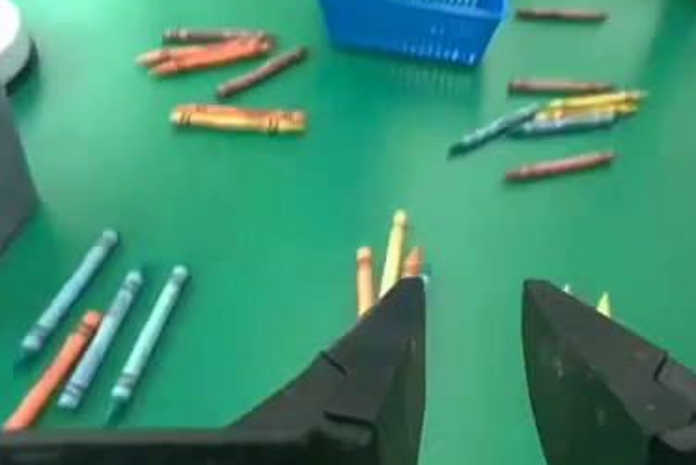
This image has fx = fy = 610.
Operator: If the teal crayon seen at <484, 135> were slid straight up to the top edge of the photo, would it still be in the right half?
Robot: Yes
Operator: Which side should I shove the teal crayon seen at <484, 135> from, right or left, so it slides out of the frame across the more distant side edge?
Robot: Right
